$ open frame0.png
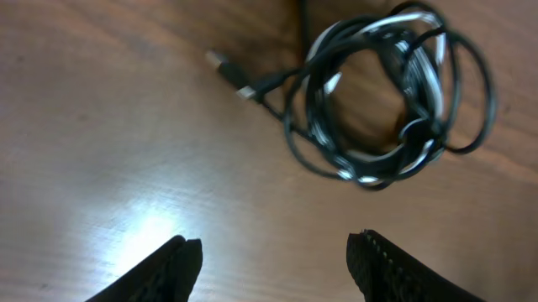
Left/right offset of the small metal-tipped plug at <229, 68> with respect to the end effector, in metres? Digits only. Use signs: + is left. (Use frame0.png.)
0.026
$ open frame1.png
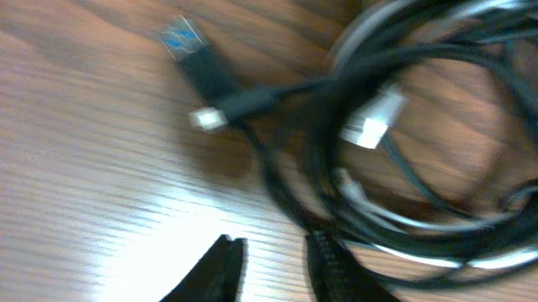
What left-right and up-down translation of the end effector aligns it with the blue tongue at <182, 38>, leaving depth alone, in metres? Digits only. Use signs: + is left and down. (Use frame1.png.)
(0.033, -0.066)
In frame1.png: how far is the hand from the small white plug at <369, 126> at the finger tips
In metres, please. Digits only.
0.062
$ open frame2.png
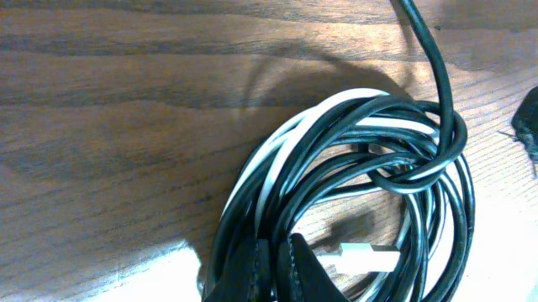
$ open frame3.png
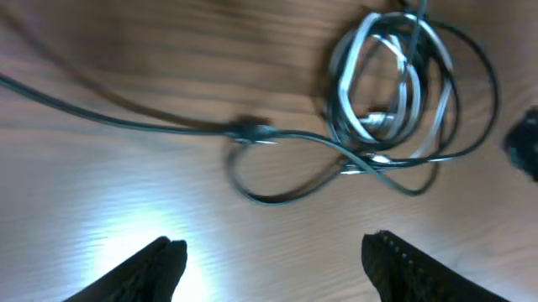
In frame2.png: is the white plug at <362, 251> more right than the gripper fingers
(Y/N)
Y
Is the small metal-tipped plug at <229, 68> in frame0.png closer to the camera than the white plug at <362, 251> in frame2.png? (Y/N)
N
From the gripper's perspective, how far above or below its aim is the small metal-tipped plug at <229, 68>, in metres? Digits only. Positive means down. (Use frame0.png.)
-0.043
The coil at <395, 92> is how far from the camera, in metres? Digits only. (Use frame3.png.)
0.259
